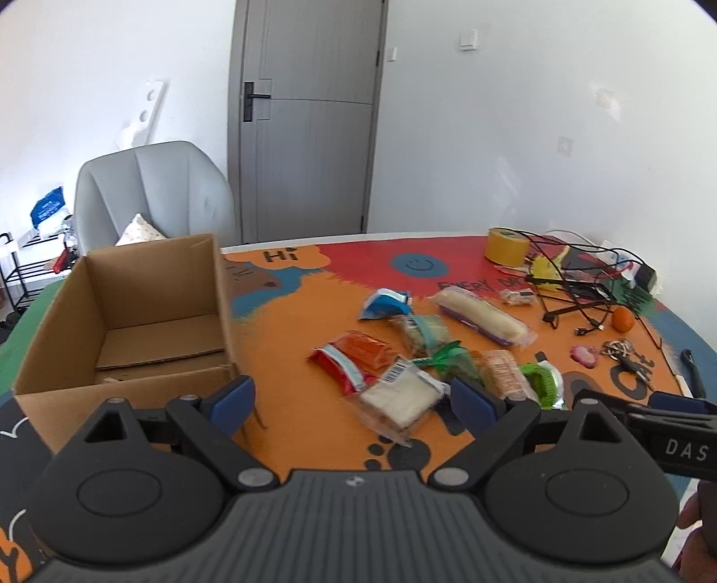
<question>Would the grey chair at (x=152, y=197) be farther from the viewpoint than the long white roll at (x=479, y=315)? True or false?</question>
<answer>True</answer>
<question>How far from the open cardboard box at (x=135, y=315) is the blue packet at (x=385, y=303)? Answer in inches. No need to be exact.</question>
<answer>Around 11 inches, point to point.</answer>
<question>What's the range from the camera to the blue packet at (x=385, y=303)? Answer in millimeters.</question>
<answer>374 millimeters.</answer>
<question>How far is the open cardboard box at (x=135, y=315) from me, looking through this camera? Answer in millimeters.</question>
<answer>Looks like 314 millimeters.</answer>
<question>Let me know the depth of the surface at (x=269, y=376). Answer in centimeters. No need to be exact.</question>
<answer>The depth is 30 centimeters.</answer>
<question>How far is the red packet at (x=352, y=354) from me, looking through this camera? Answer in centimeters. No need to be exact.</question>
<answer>Maybe 31 centimeters.</answer>
